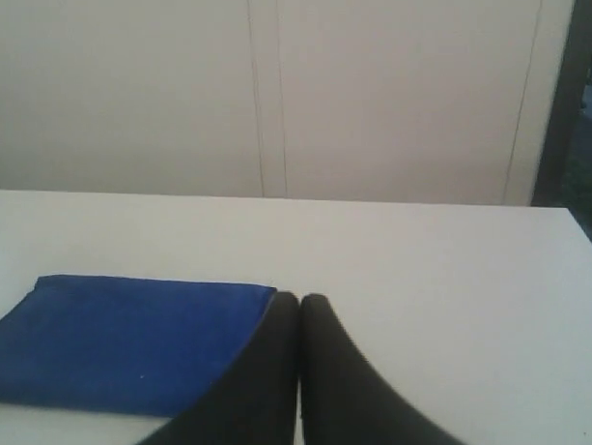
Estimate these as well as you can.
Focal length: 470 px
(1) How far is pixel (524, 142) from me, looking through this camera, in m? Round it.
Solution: 0.97 m
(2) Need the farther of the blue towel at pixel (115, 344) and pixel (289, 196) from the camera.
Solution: Pixel (289, 196)
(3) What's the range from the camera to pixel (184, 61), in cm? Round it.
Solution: 95 cm
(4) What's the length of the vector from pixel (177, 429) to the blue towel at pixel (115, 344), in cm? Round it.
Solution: 45 cm
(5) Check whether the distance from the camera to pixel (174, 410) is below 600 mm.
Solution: Yep
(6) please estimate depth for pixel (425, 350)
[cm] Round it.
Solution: 48 cm
